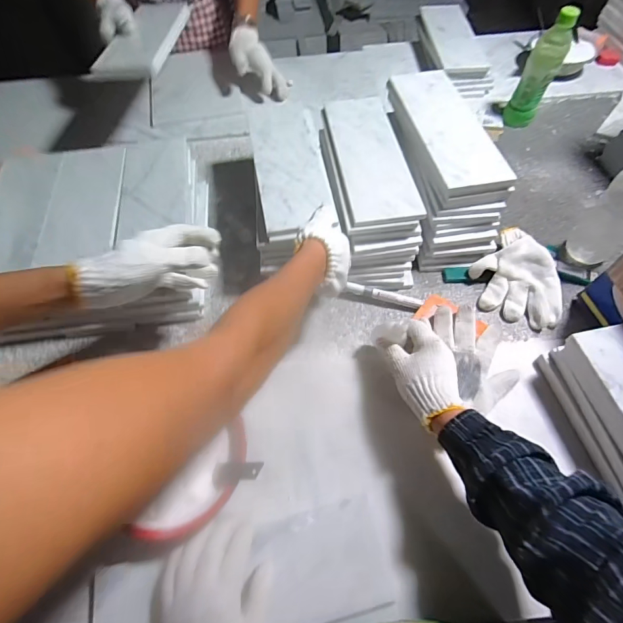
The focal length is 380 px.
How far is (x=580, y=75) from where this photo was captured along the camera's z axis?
90.7 cm

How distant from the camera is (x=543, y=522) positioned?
29.9cm

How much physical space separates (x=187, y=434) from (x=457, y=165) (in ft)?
1.72

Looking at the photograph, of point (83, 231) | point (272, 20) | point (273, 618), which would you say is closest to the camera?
point (273, 618)

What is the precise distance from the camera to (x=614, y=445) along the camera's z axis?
1.438ft

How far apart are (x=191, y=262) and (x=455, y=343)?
1.147 feet

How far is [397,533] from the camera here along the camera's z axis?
432 millimetres

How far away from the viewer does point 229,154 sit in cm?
80.2

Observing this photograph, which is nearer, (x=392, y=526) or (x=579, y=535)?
(x=579, y=535)

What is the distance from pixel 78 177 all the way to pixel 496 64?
98.6 cm

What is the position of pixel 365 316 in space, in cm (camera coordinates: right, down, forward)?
(8.4, 0.8, 59.2)

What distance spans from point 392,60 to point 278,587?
43.76 inches

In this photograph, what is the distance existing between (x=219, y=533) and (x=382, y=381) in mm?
264

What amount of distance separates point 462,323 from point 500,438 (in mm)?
183

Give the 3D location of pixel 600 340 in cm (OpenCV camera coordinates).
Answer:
(34.9, 3.5, 46.3)

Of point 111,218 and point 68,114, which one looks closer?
point 111,218

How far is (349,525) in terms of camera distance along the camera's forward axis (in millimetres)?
434

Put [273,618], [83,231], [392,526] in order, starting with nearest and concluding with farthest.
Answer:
[273,618] → [392,526] → [83,231]

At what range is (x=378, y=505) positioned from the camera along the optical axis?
1.456 feet

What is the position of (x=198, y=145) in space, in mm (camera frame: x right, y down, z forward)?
(-243, -358, 827)

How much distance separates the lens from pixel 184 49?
0.96m

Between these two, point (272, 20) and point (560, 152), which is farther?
point (272, 20)

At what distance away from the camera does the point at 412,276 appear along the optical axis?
618mm
